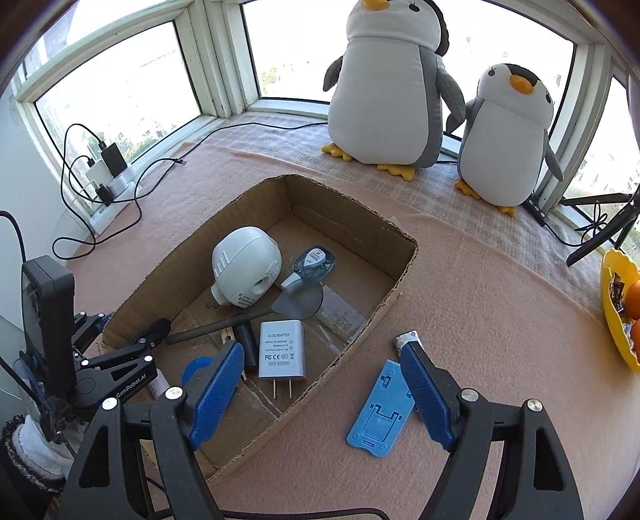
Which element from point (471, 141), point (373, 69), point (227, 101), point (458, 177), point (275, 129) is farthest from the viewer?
point (227, 101)

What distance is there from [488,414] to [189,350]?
0.237m

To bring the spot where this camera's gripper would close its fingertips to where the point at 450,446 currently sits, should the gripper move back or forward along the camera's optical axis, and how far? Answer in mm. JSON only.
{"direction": "back", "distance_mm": 75}

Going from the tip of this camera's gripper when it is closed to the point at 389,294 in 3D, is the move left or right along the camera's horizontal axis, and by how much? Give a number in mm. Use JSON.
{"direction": "right", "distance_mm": 43}

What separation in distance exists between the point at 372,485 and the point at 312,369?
0.116 meters

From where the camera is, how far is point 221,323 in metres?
0.205

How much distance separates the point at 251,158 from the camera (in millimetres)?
372

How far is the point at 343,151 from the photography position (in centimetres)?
34.9

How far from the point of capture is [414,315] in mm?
217

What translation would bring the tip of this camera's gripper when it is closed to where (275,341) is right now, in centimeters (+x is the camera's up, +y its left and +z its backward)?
(-1.3, 3.7, -5.8)

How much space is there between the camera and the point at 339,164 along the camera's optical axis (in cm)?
34.5

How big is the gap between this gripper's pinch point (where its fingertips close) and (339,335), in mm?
80

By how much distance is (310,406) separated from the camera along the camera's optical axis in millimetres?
183

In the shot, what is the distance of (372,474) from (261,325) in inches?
6.15

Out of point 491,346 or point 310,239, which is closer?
point 491,346

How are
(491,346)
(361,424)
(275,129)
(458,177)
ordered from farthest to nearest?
1. (275,129)
2. (458,177)
3. (491,346)
4. (361,424)

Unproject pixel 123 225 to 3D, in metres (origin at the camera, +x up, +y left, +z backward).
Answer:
(0.094, 0.352, -0.329)

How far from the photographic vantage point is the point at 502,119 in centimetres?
19.0

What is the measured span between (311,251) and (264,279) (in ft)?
0.170

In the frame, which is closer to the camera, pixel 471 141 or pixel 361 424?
pixel 361 424

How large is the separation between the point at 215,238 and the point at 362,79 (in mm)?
269

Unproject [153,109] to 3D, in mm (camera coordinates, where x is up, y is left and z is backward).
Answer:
(390, 389, -372)

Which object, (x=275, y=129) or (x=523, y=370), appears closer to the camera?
(x=523, y=370)

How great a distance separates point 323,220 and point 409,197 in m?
0.131

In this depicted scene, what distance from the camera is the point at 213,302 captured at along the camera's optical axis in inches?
8.95

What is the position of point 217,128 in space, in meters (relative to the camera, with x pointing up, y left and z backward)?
(0.359, 0.249, -0.475)

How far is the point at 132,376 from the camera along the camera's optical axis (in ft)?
0.439
